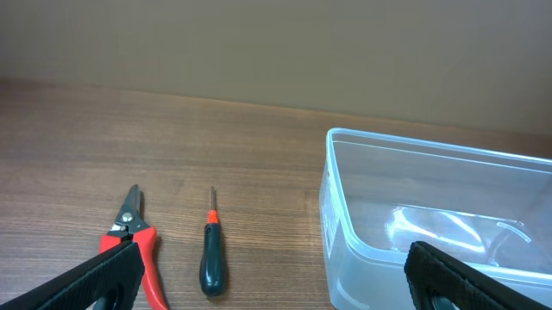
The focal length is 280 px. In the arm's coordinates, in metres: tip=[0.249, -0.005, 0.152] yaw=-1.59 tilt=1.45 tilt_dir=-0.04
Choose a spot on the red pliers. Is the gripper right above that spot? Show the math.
Red pliers: pixel (131, 228)
Where the gripper would land: below the picture
Gap right in the picture ≈ -0.127 m
Gap up in the picture ≈ 0.136 m
Picture right, in the arm's axes = (cos(yaw), sin(yaw)) = (cos(-1.59), sin(-1.59)) = (-0.019, -1.000)
Picture up, in the arm's axes = (-sin(yaw), cos(yaw)) = (1.000, -0.019)
Move = gap right · picture right + gap up · picture up = -0.127 · (-0.019, -1.000) + 0.136 · (1.000, -0.019) = (0.138, 0.124) m
Goal = tip + move = (0.249, -0.005) + (0.138, 0.124) = (0.387, 0.119) m
Length of the move = √(0.138² + 0.124²) = 0.186 m
Lined up (within 0.02 m)? 0.186 ≥ 0.02, so no
